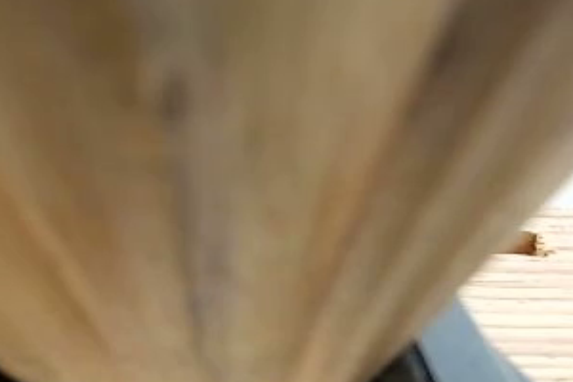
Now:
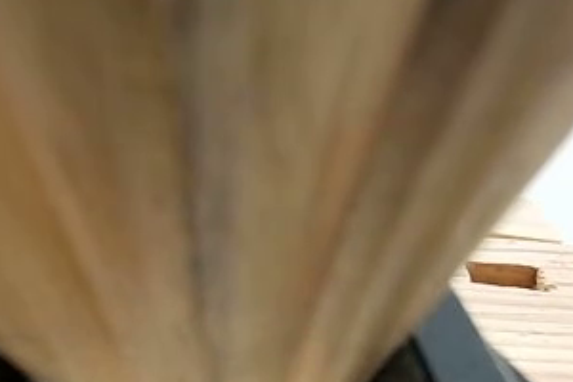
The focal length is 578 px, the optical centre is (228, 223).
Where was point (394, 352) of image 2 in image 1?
on the gripper
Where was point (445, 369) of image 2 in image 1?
on the gripper
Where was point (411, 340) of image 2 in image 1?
on the gripper
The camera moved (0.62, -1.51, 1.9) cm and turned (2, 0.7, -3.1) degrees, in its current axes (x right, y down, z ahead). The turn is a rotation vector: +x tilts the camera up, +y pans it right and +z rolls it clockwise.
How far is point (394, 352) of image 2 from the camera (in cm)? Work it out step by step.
In image 1: it moves with the camera, so can't triangulate
Depth ≈ 6.7 cm
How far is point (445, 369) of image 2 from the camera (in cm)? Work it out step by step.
In image 1: it moves with the camera, so can't triangulate
Depth ≈ 6.1 cm
